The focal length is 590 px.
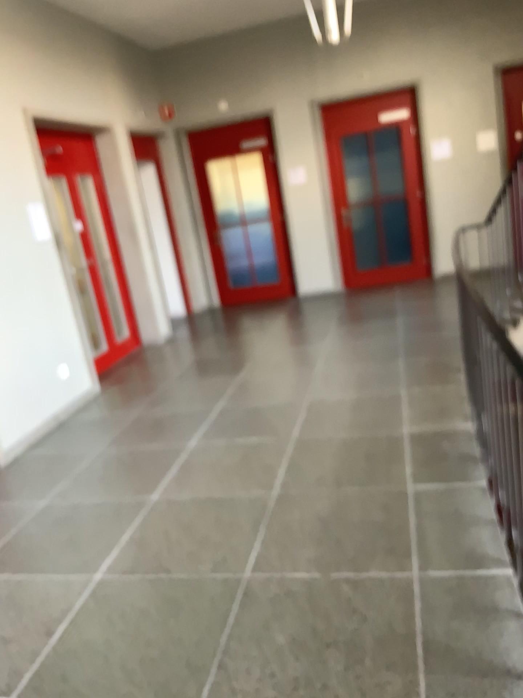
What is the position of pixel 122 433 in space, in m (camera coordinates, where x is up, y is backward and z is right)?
(-0.63, -4.28, -1.01)

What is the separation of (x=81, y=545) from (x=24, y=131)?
135 inches

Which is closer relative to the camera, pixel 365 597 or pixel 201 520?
pixel 365 597

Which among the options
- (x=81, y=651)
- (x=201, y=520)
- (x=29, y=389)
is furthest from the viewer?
(x=29, y=389)

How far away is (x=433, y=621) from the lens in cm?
206

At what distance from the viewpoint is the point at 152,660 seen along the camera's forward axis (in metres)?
2.09

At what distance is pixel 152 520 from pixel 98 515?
35cm

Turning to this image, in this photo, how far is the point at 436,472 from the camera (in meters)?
3.03

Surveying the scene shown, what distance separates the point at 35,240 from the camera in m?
4.82

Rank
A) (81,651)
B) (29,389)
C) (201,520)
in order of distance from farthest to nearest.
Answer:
(29,389) > (201,520) > (81,651)

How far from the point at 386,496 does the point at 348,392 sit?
4.82ft

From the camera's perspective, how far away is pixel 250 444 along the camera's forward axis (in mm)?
3725

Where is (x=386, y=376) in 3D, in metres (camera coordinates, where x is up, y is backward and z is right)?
(-0.22, -4.50, 0.95)

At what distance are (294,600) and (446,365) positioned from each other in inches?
108

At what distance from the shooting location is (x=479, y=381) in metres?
2.75

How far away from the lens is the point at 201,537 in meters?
2.80

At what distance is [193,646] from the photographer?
2.12m

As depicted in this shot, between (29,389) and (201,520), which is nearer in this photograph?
(201,520)

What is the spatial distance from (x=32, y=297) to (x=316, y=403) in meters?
2.40

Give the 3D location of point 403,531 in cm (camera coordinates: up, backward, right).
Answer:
(-81, -258, 61)

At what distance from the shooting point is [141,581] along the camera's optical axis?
254 centimetres

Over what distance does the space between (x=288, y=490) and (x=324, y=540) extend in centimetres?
50

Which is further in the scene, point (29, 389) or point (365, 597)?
point (29, 389)
